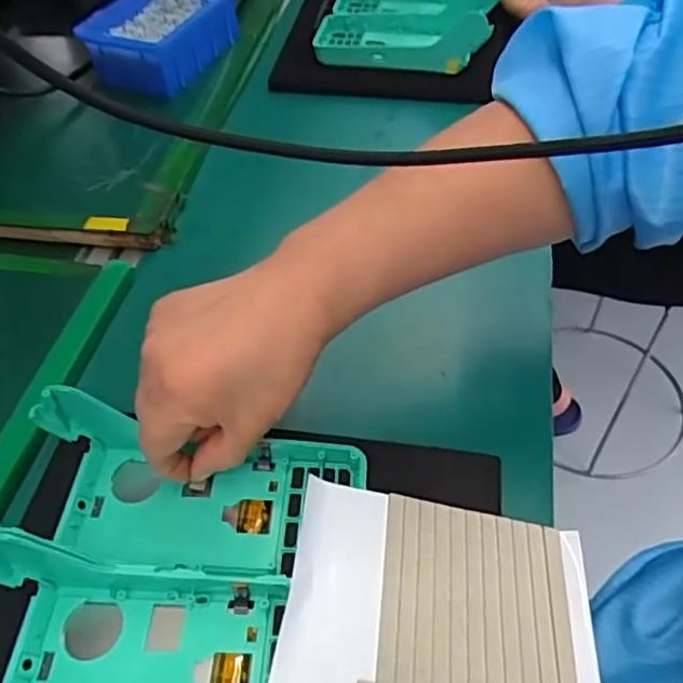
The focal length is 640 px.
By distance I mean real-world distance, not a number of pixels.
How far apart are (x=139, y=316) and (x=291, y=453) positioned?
227 mm

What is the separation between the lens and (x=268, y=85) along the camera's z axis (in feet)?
2.06

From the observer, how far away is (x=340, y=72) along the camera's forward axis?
629mm

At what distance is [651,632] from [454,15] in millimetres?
551

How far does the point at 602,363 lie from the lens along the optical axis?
130.3 centimetres

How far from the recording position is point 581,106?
0.925ft

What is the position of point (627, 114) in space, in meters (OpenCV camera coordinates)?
(0.123, -0.098, 0.278)

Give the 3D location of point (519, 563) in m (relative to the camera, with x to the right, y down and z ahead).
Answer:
(0.088, 0.110, 0.319)

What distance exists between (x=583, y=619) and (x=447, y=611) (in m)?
0.07

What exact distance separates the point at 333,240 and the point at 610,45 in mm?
146

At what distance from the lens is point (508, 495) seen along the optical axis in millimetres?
399

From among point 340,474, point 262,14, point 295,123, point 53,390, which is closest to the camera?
point 53,390

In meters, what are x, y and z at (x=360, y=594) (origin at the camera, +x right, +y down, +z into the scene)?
(0.009, 0.116, 0.296)

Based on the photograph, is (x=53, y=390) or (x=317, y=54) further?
(x=317, y=54)

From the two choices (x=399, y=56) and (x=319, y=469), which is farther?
(x=399, y=56)

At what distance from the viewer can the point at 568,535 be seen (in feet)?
1.09

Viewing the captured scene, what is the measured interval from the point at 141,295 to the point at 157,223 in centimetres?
6.6

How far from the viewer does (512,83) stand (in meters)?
0.32

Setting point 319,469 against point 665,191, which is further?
point 319,469

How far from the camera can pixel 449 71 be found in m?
0.62

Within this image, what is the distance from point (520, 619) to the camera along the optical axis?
0.30 metres

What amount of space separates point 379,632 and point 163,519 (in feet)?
0.41

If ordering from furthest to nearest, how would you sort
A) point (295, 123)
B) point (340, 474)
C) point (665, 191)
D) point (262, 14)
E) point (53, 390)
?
point (262, 14) > point (295, 123) > point (340, 474) > point (53, 390) > point (665, 191)
